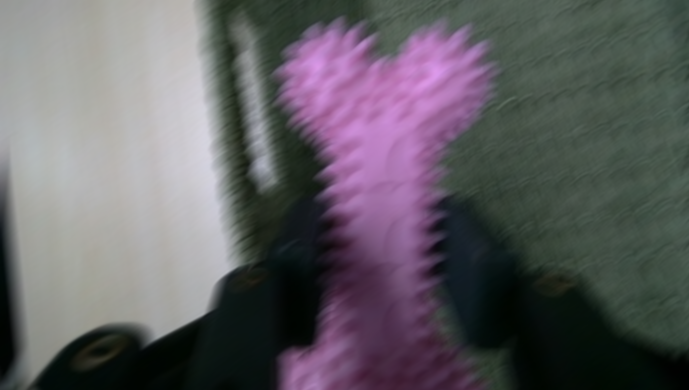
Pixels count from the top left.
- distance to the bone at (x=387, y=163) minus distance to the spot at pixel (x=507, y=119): -13.6 cm.
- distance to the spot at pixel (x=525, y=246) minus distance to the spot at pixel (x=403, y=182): 13.0 cm.
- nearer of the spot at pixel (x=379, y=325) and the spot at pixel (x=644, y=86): The spot at pixel (x=379, y=325).
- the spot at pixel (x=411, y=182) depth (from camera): 7.6 cm.
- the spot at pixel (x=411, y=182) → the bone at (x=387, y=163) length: 0.7 cm.
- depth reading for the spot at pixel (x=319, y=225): 8.1 cm.
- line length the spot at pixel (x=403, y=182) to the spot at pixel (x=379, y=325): 3.1 cm.
